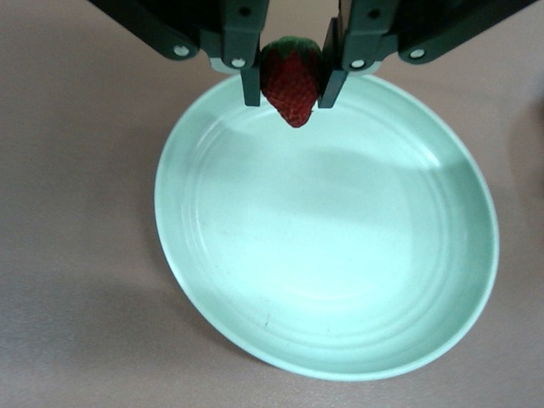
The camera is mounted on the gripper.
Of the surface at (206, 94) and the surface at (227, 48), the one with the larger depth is the surface at (206, 94).
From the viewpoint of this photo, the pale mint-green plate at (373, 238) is 20.3 cm away.
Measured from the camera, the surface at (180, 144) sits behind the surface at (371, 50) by 8.4 cm.
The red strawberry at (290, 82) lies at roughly 13.7 cm from the camera.
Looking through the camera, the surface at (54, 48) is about 23.9 cm away.
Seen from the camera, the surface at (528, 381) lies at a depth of 18.1 cm.
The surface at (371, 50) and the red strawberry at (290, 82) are 3.7 cm apart.
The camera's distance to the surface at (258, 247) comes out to 19.0 cm.
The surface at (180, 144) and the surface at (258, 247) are 7.6 cm apart.
